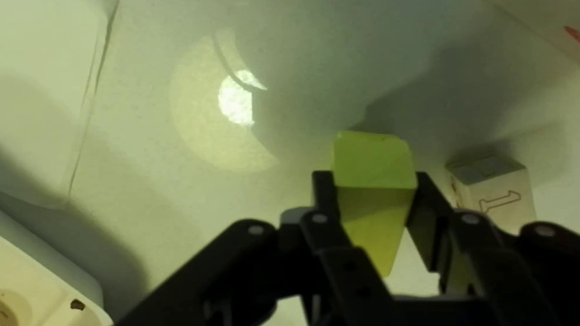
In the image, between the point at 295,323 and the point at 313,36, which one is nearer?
the point at 313,36

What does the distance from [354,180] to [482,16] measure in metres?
0.110

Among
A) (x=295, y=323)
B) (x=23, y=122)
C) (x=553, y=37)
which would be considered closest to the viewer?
(x=553, y=37)

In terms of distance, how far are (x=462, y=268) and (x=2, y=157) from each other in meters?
0.232

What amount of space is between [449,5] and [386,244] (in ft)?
0.386

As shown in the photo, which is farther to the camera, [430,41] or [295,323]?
[295,323]

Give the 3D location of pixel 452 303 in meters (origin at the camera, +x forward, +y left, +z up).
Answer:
(0.095, -0.036, -0.031)

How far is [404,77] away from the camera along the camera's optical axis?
0.711 ft

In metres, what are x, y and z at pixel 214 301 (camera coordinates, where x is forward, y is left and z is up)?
(0.094, 0.016, -0.030)

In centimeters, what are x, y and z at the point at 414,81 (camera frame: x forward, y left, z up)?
(21.7, -6.3, 4.1)

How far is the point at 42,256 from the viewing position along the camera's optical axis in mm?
216

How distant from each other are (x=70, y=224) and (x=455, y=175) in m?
0.210

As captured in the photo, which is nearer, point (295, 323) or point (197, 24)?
point (197, 24)

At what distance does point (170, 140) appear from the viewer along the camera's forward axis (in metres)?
0.228

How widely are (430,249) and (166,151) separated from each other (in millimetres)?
147

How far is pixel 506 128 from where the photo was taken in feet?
0.739

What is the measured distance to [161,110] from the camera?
22.3 centimetres

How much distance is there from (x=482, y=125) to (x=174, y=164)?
0.164 m

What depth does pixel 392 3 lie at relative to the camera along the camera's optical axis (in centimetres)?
20.5

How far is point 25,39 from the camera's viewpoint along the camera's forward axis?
20.9 cm

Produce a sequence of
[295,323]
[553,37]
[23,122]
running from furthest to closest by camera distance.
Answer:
1. [295,323]
2. [23,122]
3. [553,37]

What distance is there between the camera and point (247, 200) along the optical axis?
9.39 inches

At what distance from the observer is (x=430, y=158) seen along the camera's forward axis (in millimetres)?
231
